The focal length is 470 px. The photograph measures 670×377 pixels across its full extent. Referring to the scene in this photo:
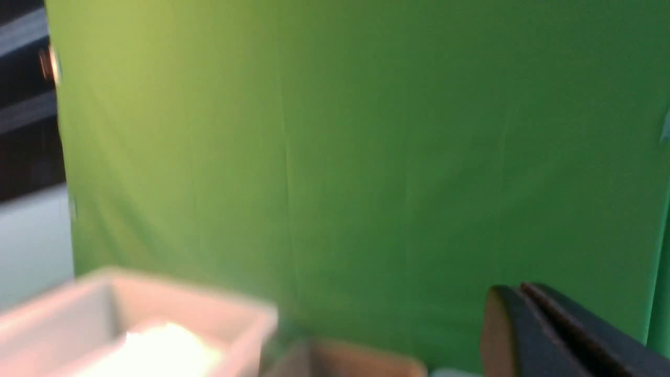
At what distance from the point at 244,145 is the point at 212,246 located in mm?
194

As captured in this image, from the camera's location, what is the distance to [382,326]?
2.448 ft

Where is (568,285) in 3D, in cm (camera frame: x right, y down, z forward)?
(29.6, 11.7, 63.2)

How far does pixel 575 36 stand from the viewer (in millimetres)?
549

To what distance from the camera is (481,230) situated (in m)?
0.652

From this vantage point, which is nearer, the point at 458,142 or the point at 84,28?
the point at 458,142

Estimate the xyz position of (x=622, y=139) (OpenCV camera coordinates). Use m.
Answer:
(0.328, -0.068, 0.565)

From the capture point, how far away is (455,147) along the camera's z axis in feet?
2.072

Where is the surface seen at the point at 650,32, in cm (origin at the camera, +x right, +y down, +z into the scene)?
(33.6, -18.1, 52.2)

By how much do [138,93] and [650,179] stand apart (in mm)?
747

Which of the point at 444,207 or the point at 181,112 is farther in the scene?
the point at 181,112

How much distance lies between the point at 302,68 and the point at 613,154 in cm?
41.7

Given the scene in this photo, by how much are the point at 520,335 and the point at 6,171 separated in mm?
1255

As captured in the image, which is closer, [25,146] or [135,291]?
[135,291]

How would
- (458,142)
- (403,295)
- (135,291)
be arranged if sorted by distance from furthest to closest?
(135,291) → (403,295) → (458,142)

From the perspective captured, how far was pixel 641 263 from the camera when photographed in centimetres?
59.4

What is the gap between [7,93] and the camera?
101.5cm

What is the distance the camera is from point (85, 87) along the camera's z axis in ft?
2.671

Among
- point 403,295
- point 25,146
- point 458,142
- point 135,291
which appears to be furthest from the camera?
point 25,146

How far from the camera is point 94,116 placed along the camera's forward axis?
0.824 meters

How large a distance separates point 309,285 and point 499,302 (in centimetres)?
68.8

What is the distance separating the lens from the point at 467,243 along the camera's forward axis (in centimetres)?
66.4

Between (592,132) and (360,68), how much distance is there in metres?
0.302
